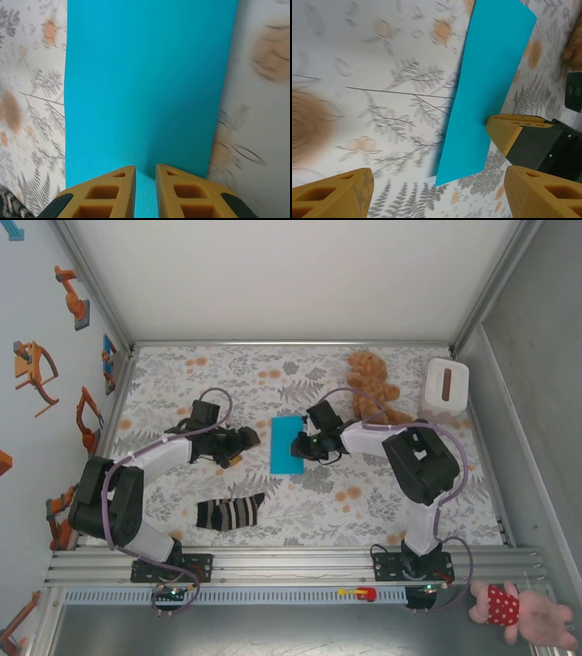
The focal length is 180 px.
(1) Is the gripper's aim off the paper at (487, 86) by no more than 2 centimetres?
Solution: Nope.
(2) fingertips to the paper at (487, 86), forward component along the approach axis only? Report lengths in cm.
Solution: Roughly 11.7 centimetres.
